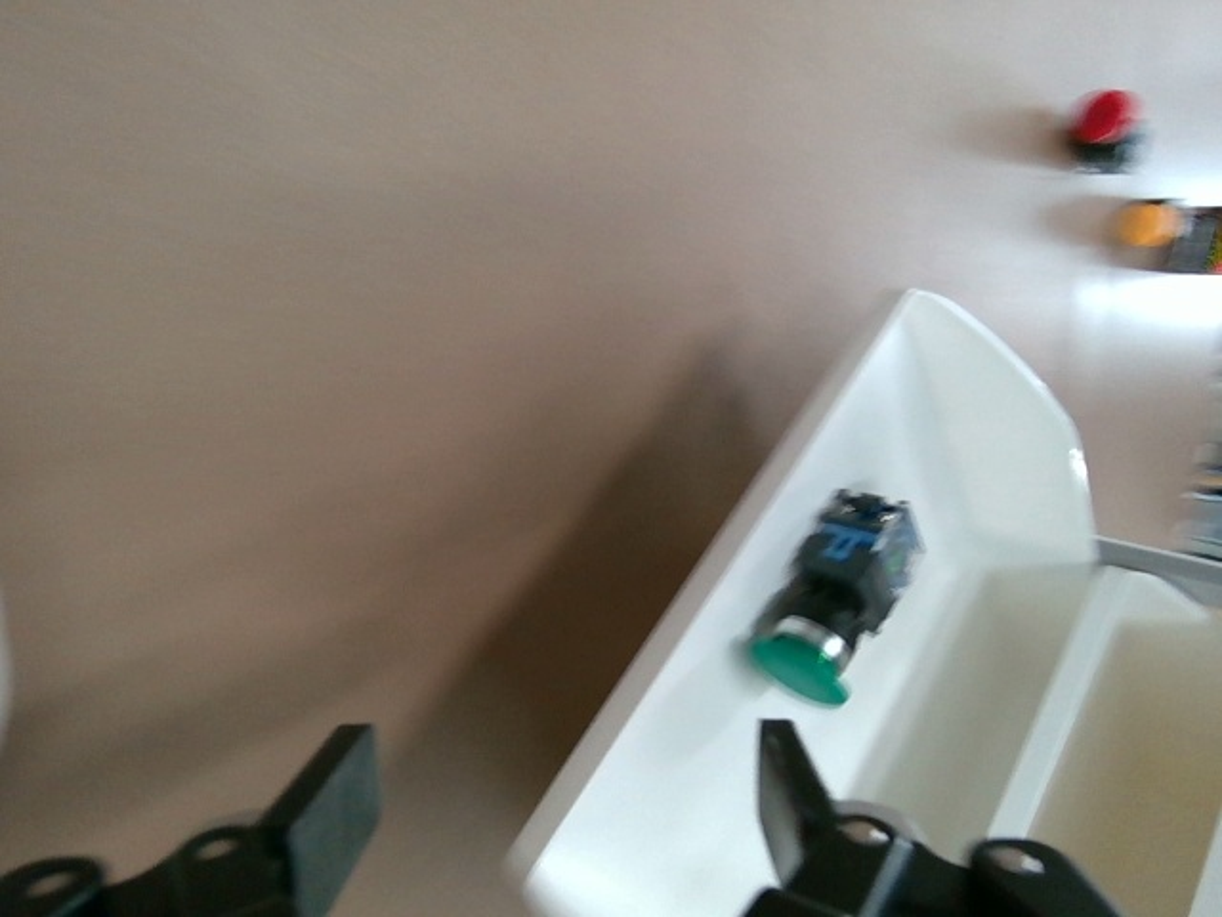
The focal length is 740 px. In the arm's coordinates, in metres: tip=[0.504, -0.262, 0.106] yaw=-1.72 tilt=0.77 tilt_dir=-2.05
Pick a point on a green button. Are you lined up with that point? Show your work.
Green button: pixel (783, 658)
Going straight down, the gripper lands at: (348, 577)
Error right in the image ≈ 0.116 m
Error up in the image ≈ -0.039 m
Image right, in the arm's axes = (cos(yaw), sin(yaw)) = (cos(-1.72), sin(-1.72)) = (-0.149, -0.989)
Image up, in the arm's axes = (-sin(yaw), cos(yaw)) = (0.989, -0.149)
Move = error right × image right + error up × image up = 0.116 × (-0.149, -0.989) + (-0.039) × (0.989, -0.149) = (-0.056, -0.109) m
Target = tip + move = (0.504, -0.262) + (-0.056, -0.109) = (0.448, -0.371) m
Distance to move = √((-0.056)² + (-0.109)²) = 0.123 m
Lined up (within 0.02 m)? 0.123 ≥ 0.02, so no
